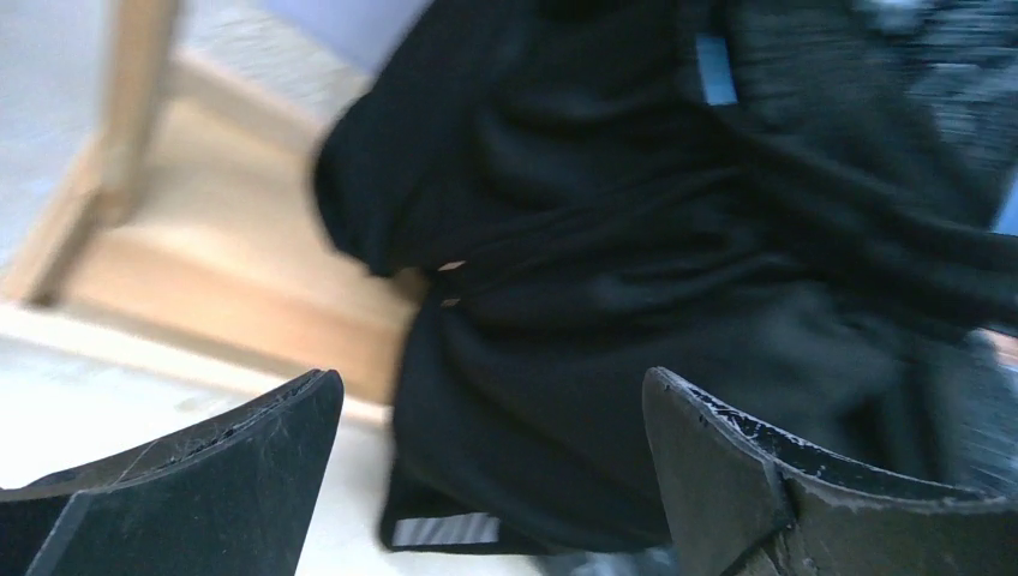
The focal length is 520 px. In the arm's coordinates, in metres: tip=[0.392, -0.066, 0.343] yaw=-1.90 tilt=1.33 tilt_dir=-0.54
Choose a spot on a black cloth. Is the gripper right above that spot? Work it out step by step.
Black cloth: at (680, 234)
Spot straight below the gripper: (225, 465)
Error right in the image ~ 0.102 m
Error up in the image ~ 0.083 m
Image right, in the arm's axes = (cos(yaw), sin(yaw)) = (cos(-1.90), sin(-1.90)) = (-0.323, -0.946)
Image up, in the arm's axes = (-sin(yaw), cos(yaw)) = (0.946, -0.323)
Move = error right * image right + error up * image up = 0.102 * (-0.323, -0.946) + 0.083 * (0.946, -0.323) = (0.046, -0.123) m
New position = tip + move = (0.392, -0.066) + (0.046, -0.123) = (0.438, -0.189) m
Length of the move = sqrt(0.046**2 + (-0.123)**2) = 0.131 m
Lined up (within 0.02 m)? 0.131 >= 0.02, so no
